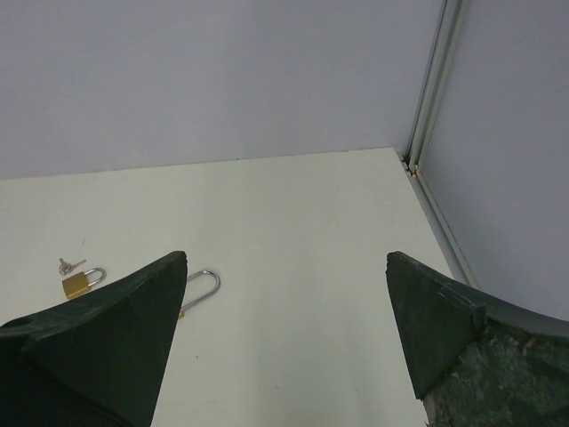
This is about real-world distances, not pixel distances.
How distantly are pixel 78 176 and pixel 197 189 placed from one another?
262 millimetres

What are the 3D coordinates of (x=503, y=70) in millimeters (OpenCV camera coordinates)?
(273, -185, 434)

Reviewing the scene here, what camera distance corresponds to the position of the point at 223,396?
40.7 centimetres

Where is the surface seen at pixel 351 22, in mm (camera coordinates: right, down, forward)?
(99, -301, 533)

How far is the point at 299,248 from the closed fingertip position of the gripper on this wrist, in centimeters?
40.3

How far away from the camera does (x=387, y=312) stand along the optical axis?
0.469 m

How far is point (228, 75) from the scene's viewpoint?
0.583 metres

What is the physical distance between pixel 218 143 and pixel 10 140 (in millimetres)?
388

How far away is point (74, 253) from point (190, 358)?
0.941 ft

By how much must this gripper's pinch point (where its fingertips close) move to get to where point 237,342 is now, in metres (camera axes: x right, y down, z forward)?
(-0.064, 0.143, 0.302)

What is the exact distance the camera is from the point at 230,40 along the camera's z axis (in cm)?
54.1

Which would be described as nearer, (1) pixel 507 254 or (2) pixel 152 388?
(2) pixel 152 388

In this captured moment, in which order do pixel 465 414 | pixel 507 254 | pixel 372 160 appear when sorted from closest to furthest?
pixel 465 414 < pixel 507 254 < pixel 372 160

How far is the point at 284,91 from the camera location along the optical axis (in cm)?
61.2

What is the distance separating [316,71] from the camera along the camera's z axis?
588 millimetres

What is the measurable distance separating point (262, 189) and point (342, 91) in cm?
22.8

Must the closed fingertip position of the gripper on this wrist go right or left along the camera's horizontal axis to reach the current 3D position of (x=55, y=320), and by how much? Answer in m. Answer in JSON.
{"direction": "left", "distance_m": 0.050}

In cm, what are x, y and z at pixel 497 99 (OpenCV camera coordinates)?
(27.5, -15.5, 45.1)

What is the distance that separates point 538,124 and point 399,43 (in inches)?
10.68

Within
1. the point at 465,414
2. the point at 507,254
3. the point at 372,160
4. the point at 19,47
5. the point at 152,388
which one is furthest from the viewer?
the point at 372,160

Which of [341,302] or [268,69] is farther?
[268,69]

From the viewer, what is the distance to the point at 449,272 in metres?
0.506

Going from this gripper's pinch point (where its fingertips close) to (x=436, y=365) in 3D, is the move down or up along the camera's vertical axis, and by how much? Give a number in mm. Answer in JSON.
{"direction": "down", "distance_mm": 24}

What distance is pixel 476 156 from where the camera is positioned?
0.515m

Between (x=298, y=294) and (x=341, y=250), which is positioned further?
(x=341, y=250)

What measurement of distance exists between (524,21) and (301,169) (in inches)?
15.77

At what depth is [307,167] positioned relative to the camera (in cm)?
68.5
